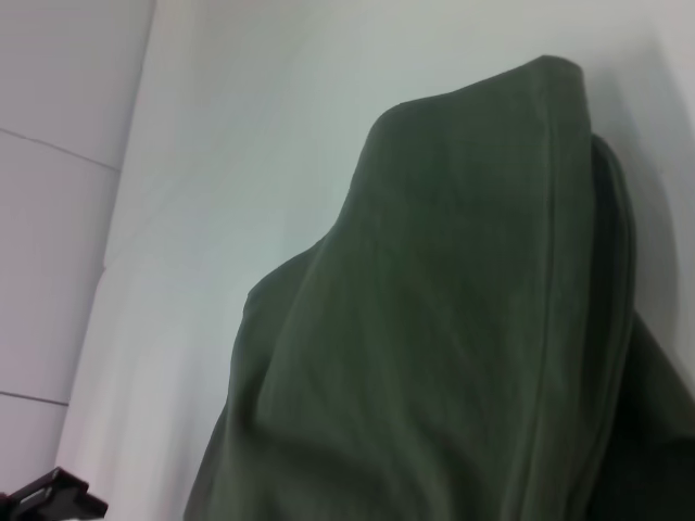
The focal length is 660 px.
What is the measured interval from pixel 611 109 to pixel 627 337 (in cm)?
9.3

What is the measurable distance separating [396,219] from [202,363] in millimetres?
313

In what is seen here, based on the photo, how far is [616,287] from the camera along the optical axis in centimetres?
22.1

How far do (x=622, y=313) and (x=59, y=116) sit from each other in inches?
40.80

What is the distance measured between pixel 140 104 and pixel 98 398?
0.52 metres

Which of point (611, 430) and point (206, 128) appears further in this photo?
point (206, 128)

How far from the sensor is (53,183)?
1016 millimetres

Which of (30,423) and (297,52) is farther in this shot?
(30,423)

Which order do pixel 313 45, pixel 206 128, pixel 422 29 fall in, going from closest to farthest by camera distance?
pixel 422 29
pixel 313 45
pixel 206 128

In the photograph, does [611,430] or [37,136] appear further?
[37,136]

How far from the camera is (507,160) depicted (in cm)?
25.5

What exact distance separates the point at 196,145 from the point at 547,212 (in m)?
0.57

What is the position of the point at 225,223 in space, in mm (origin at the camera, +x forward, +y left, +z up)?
(582, 114, 36)

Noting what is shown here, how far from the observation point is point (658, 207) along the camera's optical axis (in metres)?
0.23

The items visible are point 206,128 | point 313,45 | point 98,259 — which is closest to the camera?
point 313,45

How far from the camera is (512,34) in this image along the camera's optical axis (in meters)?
0.32

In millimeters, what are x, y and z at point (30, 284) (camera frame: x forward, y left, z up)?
(952, 462, -30)

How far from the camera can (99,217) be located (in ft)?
3.41

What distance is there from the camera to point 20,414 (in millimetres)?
895

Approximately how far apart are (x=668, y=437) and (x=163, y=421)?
0.45 metres

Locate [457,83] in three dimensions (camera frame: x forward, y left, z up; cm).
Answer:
(34.2, -5.4, 9.4)

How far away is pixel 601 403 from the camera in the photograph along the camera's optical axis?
0.21 metres

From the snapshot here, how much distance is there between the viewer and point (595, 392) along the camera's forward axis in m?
0.21
